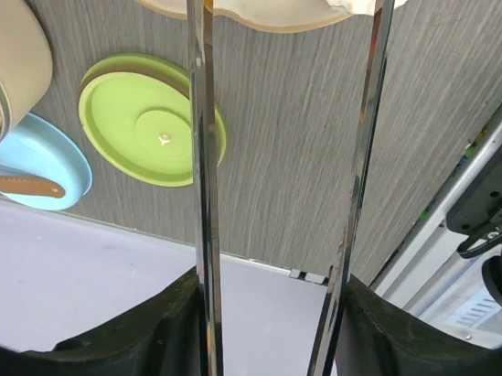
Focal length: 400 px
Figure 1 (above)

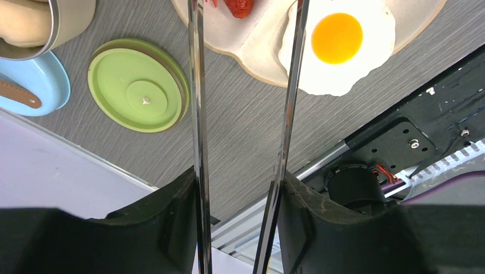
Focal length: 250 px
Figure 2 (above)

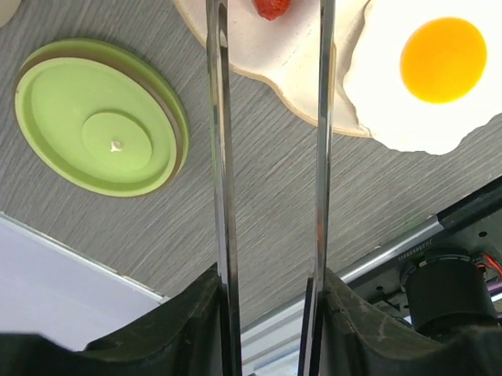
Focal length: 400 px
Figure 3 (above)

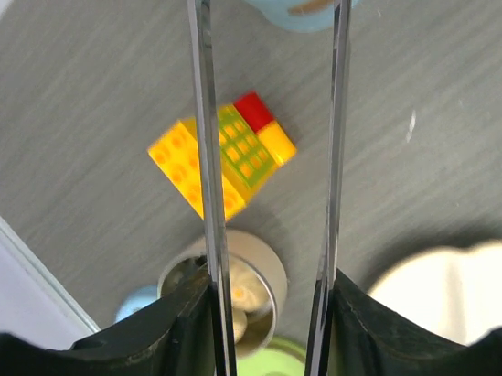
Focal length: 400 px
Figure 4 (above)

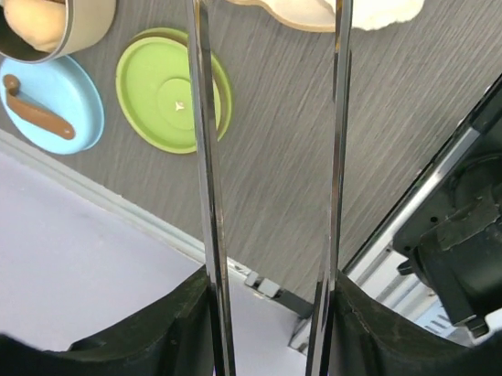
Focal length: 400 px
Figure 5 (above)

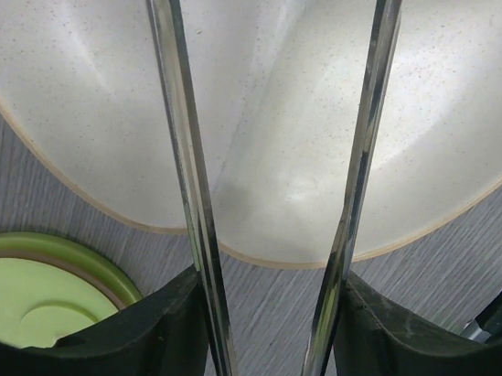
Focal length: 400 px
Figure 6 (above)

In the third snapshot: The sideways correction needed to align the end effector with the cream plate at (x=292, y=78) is 1.0 centimetres right.
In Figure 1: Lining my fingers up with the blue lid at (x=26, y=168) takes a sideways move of 21.4 centimetres left.
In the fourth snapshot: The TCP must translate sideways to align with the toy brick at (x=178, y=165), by 5.9 centimetres left.
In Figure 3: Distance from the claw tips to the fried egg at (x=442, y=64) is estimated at 13.3 centimetres.
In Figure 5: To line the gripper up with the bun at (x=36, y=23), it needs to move 18.3 centimetres left.
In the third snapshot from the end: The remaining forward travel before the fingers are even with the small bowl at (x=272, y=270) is 12.1 centimetres.
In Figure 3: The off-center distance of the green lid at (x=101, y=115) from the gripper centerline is 11.1 centimetres left.
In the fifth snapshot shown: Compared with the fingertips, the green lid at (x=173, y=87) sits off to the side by 9.0 centimetres left.
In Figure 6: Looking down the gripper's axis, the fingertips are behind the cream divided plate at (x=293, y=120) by 3.7 centimetres.
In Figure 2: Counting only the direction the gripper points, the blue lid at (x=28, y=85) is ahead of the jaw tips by 13.6 centimetres.
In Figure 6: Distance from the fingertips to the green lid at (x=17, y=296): 15.1 centimetres.
